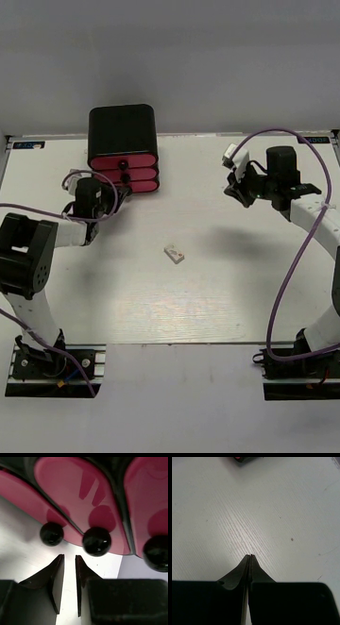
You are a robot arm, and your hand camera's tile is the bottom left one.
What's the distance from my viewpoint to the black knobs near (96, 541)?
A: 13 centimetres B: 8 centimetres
A: 13 centimetres
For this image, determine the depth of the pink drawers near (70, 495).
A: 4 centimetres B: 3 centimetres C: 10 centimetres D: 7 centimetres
C: 10 centimetres
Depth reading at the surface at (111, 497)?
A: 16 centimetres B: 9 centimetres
B: 9 centimetres
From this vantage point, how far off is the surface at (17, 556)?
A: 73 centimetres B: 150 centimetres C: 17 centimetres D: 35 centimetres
C: 17 centimetres
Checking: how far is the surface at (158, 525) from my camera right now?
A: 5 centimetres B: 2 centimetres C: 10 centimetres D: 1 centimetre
C: 10 centimetres
